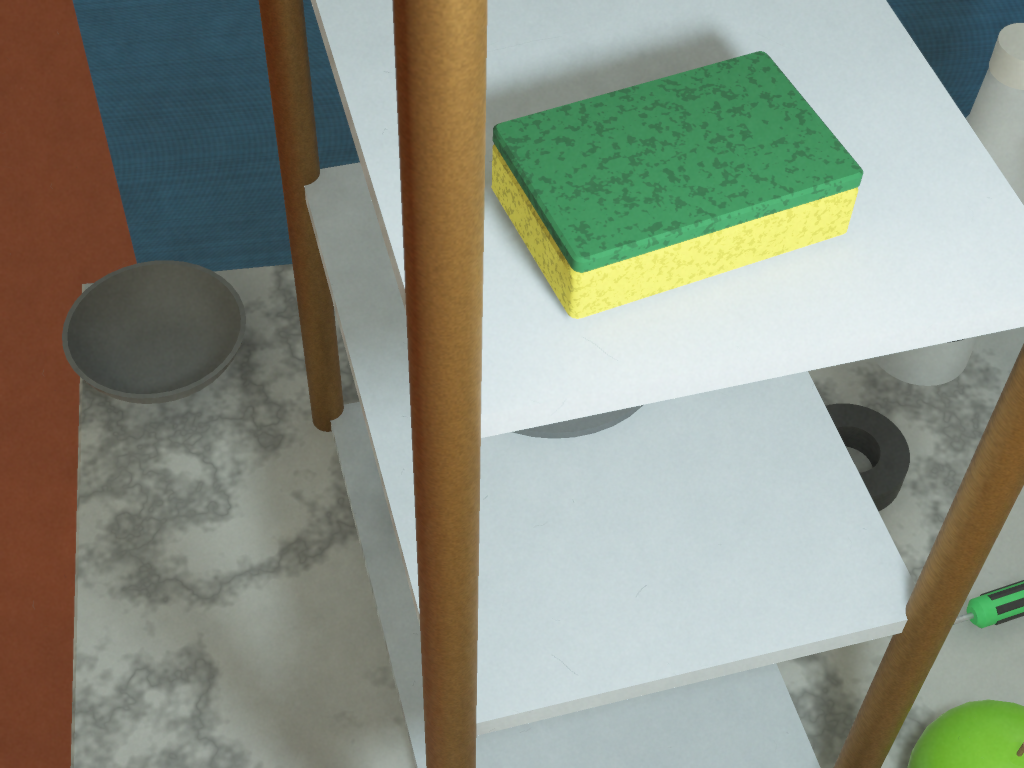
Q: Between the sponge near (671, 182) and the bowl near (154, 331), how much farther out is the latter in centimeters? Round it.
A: 48 centimeters
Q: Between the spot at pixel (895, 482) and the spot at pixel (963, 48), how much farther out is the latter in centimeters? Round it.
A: 43 centimeters
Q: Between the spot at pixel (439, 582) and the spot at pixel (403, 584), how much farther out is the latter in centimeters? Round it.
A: 35 centimeters
